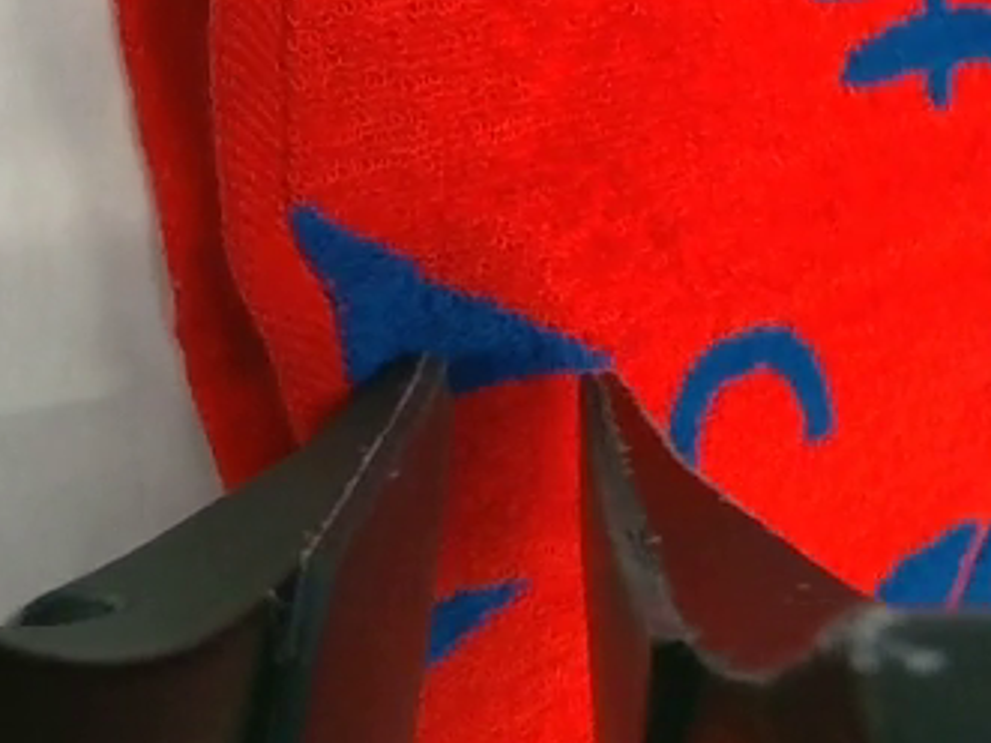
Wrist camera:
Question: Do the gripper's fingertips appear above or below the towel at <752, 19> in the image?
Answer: below

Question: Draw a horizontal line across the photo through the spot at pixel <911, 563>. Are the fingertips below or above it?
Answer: above

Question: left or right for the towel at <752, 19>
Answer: right

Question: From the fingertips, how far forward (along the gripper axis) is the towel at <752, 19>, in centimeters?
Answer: approximately 5.1 centimeters

